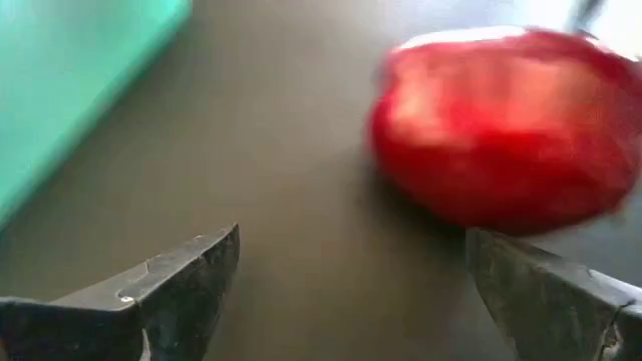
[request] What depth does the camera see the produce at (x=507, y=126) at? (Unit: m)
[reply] In this image, the depth of the produce at (x=507, y=126) is roughly 0.087 m.
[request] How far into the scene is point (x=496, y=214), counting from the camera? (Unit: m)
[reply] Relative to the camera, point (x=496, y=214) sits at a depth of 0.096 m.
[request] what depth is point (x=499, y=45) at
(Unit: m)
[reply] The distance between the lens and point (x=499, y=45) is 0.096 m.
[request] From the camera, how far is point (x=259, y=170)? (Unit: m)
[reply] From the lens, point (x=259, y=170) is about 0.137 m away.
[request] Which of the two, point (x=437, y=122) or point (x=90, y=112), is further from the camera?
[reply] Seen from the camera, of point (x=437, y=122) and point (x=90, y=112) the further one is point (x=90, y=112).
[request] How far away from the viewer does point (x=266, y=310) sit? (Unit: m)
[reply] Point (x=266, y=310) appears at a camera distance of 0.117 m.
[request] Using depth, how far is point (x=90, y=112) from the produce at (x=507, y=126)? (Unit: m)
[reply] The 3D distance between point (x=90, y=112) and the produce at (x=507, y=126) comes to 0.161 m.
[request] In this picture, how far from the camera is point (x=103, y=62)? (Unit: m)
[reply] Point (x=103, y=62) sits 0.136 m from the camera.
